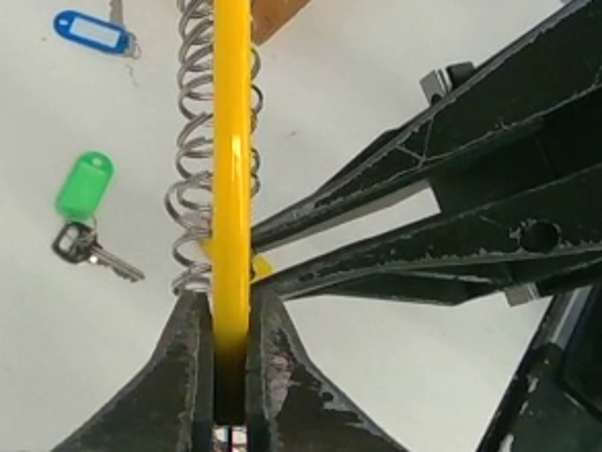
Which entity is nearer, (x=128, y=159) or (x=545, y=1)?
(x=128, y=159)

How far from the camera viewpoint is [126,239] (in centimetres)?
44.9

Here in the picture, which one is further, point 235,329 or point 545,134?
point 545,134

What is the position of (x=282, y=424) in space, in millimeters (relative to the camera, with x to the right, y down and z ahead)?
(-2, 21, 87)

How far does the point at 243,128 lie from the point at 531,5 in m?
0.64

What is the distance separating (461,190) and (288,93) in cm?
33.1

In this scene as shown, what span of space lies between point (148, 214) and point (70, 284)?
2.52 inches

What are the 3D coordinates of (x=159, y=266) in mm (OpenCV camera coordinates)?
(-80, 23, 450)

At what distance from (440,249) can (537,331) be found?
369 millimetres

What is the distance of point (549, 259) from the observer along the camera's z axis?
0.21 meters

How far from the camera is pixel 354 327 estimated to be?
48.5 cm

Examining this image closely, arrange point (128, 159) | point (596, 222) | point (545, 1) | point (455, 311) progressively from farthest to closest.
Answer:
point (545, 1), point (455, 311), point (128, 159), point (596, 222)

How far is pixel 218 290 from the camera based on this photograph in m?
0.12

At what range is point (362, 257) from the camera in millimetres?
208

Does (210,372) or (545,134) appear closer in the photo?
(210,372)

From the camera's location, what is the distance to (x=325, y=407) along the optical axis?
9.2cm

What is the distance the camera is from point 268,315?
0.13 metres

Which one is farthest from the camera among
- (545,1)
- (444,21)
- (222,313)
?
(545,1)

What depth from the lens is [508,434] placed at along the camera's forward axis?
49.3 cm

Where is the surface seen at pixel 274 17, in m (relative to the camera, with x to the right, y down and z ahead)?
(-0.018, -0.139, 0.532)

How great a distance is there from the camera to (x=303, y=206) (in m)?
0.21

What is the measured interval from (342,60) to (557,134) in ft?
1.26

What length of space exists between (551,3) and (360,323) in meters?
0.39
